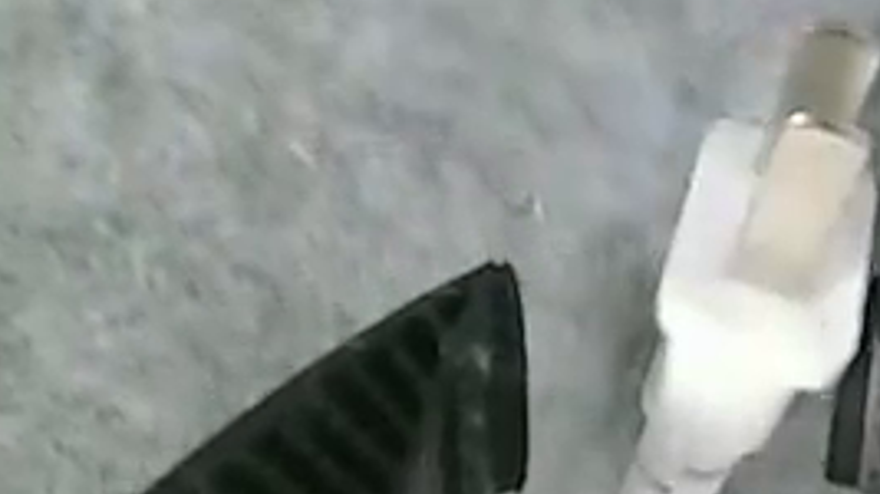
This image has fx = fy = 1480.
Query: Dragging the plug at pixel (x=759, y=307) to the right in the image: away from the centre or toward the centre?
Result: away from the centre
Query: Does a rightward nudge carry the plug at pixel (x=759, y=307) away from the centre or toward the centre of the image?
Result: away from the centre
